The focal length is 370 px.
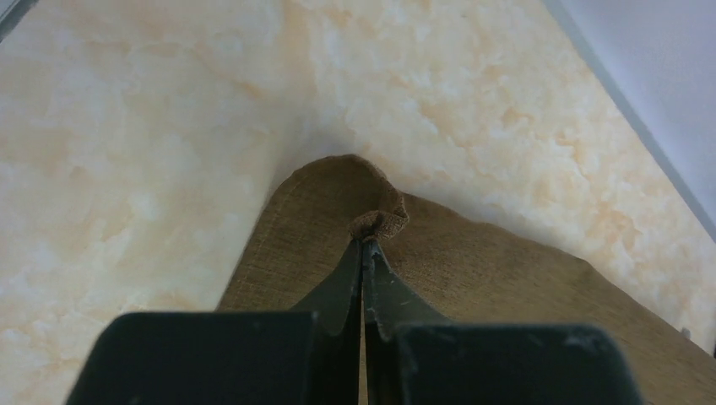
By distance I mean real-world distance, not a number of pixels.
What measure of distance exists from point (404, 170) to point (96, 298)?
196 mm

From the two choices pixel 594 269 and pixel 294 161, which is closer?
pixel 294 161

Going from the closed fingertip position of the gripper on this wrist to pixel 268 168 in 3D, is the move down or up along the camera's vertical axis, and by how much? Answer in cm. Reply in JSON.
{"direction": "up", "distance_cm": 4.0}

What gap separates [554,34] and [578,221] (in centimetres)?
16.6

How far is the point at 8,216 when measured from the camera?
0.566 feet

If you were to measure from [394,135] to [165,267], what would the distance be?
0.162 meters

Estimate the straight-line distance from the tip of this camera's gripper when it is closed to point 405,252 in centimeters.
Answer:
9.7

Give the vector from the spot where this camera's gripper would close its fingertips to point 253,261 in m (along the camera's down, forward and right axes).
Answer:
(0.015, 0.064, -0.065)

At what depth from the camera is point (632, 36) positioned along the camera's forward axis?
30.2cm

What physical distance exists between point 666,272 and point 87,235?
0.532m

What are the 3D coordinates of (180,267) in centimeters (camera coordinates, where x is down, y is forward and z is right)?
(3.7, 20.5, -10.4)

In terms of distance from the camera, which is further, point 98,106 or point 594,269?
point 594,269

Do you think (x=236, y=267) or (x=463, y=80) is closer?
(x=236, y=267)

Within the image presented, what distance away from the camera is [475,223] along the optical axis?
28.1 cm

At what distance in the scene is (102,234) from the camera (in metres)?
0.188

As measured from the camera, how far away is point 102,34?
0.587ft

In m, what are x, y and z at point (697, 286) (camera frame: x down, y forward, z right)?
(0.101, 0.432, 0.398)

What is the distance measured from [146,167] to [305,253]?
3.78 inches

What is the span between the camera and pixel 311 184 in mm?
217

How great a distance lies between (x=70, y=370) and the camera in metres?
0.190

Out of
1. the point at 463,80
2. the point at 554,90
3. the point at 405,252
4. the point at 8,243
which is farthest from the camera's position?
the point at 554,90

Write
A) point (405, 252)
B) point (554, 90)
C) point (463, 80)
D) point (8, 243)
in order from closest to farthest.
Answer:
point (8, 243) < point (405, 252) < point (463, 80) < point (554, 90)

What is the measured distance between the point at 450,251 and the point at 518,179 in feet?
0.313

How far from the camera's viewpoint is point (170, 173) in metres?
0.198

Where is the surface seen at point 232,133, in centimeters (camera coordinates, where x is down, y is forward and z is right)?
(-3.9, 20.8, -7.5)

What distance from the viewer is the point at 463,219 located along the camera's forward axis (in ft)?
0.895

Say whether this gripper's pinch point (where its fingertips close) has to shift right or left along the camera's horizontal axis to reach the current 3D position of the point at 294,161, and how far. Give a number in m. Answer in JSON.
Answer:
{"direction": "left", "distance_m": 0.043}
